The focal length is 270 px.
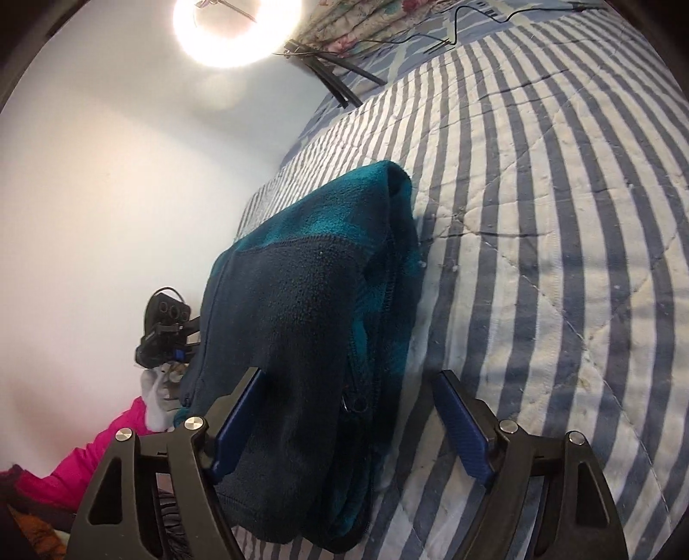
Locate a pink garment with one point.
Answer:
(86, 456)

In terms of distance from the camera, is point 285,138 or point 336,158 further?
point 285,138

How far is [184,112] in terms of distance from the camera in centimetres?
51.9

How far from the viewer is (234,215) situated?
657 millimetres

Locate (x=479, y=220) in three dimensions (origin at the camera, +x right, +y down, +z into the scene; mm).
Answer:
(74, -44, 129)

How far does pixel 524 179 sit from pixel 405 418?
143 millimetres

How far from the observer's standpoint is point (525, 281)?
0.319 feet

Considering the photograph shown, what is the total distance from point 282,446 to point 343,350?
0.05m

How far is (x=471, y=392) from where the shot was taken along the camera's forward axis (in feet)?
0.32

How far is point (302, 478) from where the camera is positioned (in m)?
0.09

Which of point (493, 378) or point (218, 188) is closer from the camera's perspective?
point (493, 378)

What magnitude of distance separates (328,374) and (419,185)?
0.15 metres

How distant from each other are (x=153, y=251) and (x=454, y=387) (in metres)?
0.69

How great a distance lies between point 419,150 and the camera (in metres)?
0.20

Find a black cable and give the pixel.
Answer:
(456, 26)

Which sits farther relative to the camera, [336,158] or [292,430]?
[336,158]

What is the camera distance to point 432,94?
22.1 cm

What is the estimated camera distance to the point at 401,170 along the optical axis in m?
0.15

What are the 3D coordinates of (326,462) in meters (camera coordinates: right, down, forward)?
(-0.008, 0.069, 0.096)
